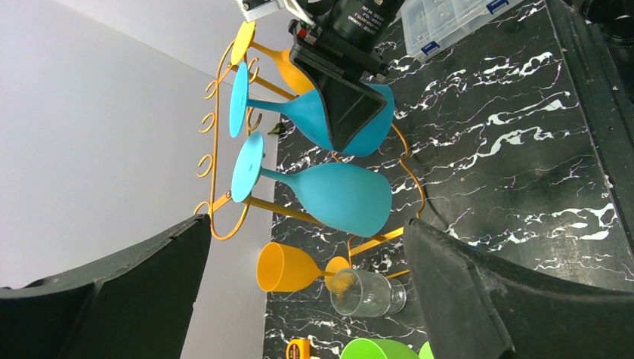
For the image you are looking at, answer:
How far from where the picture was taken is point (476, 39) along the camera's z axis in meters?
0.564

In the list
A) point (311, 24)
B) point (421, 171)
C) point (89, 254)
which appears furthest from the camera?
point (89, 254)

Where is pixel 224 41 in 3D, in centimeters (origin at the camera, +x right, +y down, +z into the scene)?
(-23.0, -34.1, 80.1)

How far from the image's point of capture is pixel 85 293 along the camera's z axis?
66 mm

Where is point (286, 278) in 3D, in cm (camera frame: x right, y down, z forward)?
(-5.1, 16.4, 53.7)

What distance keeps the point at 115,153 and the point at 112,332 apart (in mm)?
748

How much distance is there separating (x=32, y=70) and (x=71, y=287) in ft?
2.672

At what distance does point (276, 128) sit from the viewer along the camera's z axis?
1015 millimetres

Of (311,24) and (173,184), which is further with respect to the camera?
(173,184)

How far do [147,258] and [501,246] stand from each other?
467mm

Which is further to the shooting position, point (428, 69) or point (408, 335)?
point (428, 69)

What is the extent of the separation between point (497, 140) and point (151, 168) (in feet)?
2.301

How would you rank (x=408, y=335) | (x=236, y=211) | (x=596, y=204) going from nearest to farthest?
1. (x=596, y=204)
2. (x=408, y=335)
3. (x=236, y=211)

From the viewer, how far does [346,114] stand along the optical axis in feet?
1.069

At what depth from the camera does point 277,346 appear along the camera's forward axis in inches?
29.25

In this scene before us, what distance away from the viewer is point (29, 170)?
1.962 feet

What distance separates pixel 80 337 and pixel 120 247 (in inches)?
27.59

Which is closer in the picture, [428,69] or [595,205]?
[595,205]

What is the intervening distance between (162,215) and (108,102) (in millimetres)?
281

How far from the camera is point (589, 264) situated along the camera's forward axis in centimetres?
36.9

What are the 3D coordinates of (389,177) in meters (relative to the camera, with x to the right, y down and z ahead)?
(0.139, -0.004, 0.629)

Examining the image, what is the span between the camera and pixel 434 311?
112 mm

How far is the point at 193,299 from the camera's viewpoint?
12.9cm
